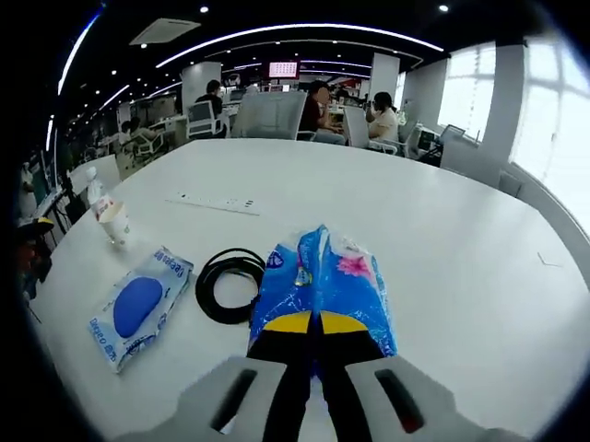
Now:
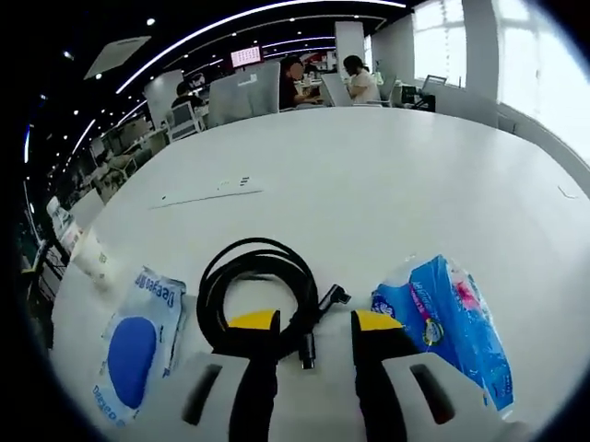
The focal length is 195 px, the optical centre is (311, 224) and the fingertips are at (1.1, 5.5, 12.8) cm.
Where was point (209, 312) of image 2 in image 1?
[205, 287]
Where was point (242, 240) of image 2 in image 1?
[237, 248]
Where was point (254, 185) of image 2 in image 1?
[256, 209]
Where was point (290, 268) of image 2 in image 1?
[260, 273]
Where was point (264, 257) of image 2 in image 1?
[248, 262]
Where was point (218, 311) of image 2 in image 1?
[211, 288]
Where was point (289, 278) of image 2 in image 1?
[257, 278]
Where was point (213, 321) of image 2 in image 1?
[206, 292]
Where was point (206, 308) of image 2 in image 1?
[203, 284]
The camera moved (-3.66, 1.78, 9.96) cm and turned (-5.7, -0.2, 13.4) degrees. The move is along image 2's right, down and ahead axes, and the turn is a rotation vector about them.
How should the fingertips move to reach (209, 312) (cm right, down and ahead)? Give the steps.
Match in image 1: (205, 287)
Lens distortion: too large to triangulate
Estimated depth ≈ 14.2 cm
Right of the camera ≈ -9.0 cm
Down from the camera ≈ 7.7 cm
Offset = (right, down, depth) − fingertips = (-9.0, 7.7, 14.2) − (1.1, 5.5, 12.8) = (-10.1, 2.2, 1.4) cm
Would closing now pinch that exact spot? no
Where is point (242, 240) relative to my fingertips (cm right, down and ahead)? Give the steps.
Match in image 1: (237, 248)
Lens distortion: small
Corrected for the turn = (237, 248) rotated by (5.7, 0.2, -13.4) degrees = (244, 245)
Shift in y = 245 − 240 = 5 px, too small to triangulate
Estimated depth ≈ 20.3 cm
Right of the camera ≈ -7.5 cm
Down from the camera ≈ 1.7 cm
Offset = (right, down, depth) − fingertips = (-7.5, 1.7, 20.3) − (1.1, 5.5, 12.8) = (-8.6, -3.8, 7.5) cm
Would closing now pinch that exact spot? no
